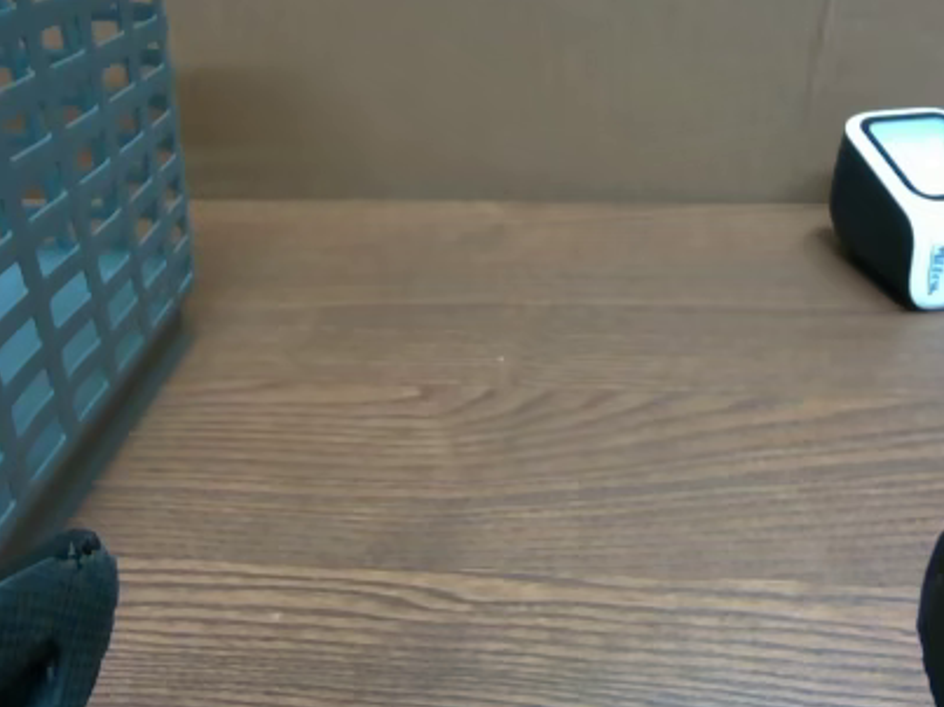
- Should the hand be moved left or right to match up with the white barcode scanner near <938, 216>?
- Should be right.
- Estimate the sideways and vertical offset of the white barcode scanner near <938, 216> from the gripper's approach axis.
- Move the gripper 9.9 in to the right and 3.0 in down.
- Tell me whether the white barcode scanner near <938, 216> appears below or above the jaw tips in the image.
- The white barcode scanner near <938, 216> appears above the jaw tips in the image.
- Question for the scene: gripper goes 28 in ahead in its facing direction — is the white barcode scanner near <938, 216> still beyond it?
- No.
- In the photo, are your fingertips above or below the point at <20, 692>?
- The fingertips appear above the point at <20, 692> in the photo.
